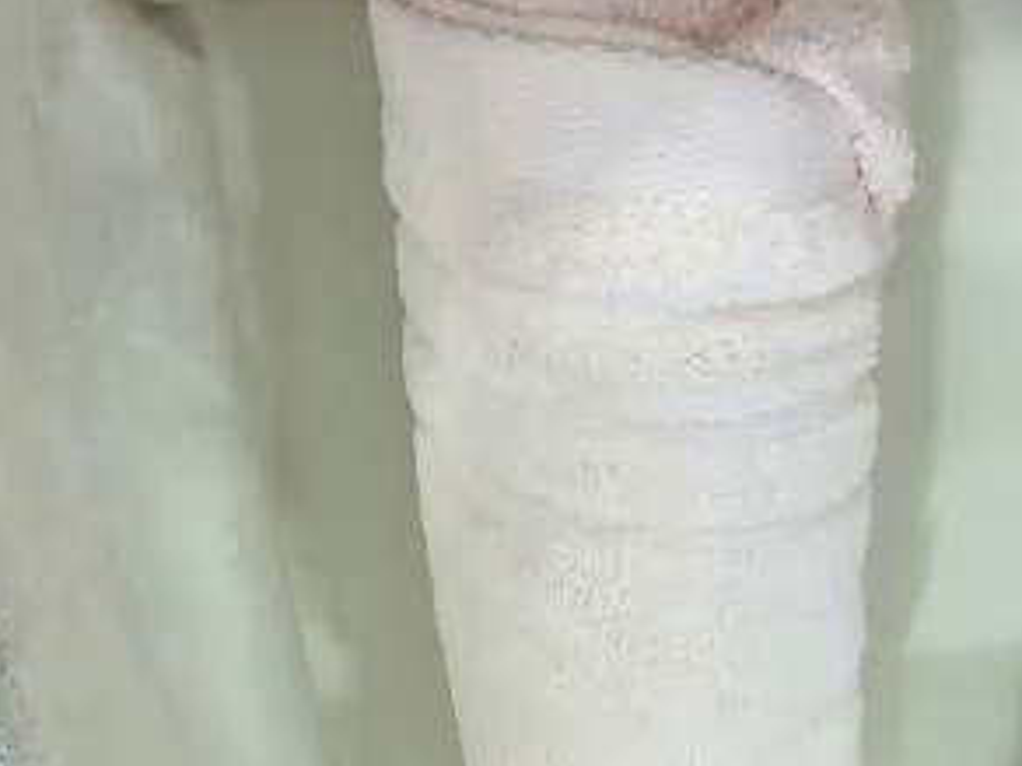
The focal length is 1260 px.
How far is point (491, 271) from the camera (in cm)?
17.4
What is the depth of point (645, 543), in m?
0.189
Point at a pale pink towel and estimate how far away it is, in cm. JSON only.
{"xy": [642, 456], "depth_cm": 18.1}
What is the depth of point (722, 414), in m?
0.178
